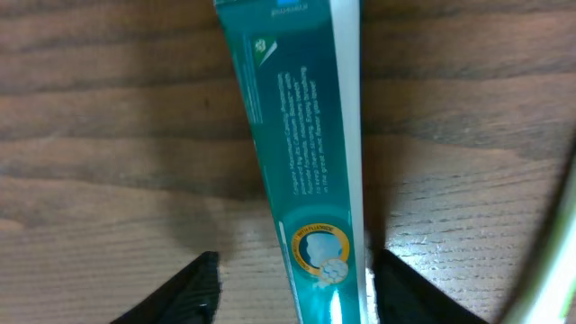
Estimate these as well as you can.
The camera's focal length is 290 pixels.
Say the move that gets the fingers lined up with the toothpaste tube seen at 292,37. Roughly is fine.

The move is 0 inches right and 3 inches up.

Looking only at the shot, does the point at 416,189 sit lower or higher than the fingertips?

In the shot, the point at 416,189 appears higher than the fingertips.

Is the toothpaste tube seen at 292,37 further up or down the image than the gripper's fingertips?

In the image, the toothpaste tube seen at 292,37 appears further up.

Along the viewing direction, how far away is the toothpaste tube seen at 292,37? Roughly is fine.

About 2 inches from the camera.

